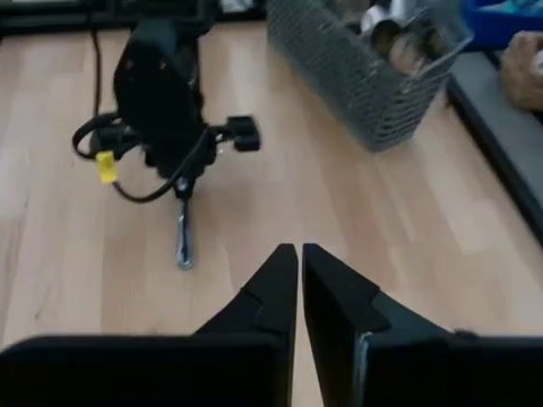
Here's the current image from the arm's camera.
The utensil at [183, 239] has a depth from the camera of 0.432 m.
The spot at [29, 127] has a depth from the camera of 0.516 m.
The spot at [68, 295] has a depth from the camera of 0.390 m.
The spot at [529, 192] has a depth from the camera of 0.485 m.
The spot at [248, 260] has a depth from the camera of 0.426 m.
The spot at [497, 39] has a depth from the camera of 2.005 m.
